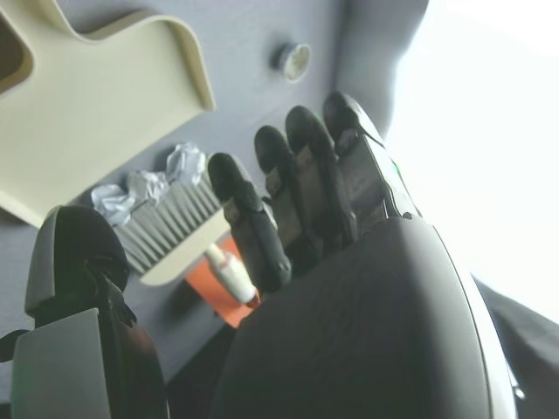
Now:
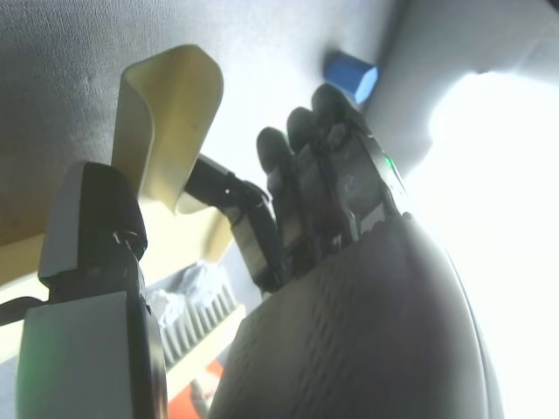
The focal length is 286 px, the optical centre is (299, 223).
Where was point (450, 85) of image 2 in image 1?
out of view
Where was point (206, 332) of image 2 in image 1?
[209, 213]
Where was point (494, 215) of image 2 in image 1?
[517, 66]
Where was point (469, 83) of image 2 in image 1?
out of view
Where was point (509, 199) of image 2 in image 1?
[533, 41]
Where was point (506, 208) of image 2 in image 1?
[530, 54]
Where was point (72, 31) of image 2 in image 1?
out of view
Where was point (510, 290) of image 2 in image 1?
[540, 162]
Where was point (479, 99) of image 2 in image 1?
out of view
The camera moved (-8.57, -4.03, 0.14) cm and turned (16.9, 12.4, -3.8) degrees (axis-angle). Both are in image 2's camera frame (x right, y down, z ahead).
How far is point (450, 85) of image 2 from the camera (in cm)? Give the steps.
Match in image 1: out of view, so can't triangulate
Depth ≈ 30.6 cm
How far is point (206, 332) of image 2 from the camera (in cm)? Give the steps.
Match in image 1: (209, 213)
Lens distortion: small
Corrected for the turn = (209, 213) rotated by (-16.9, -12.4, 3.8) degrees = (128, 294)
Shift in x = 128 - 206 = -78 px
Pixels from centre = 128 - 299 = -171 px
Depth = (focal length × move right - pixels from centre × move ahead) / shift = (286 × (-8.57) - (-171) × 0.14) / (-78) = (-2451.02 - (-23.94)) / (-78) = -2427.08 / (-78) = 31.1 cm
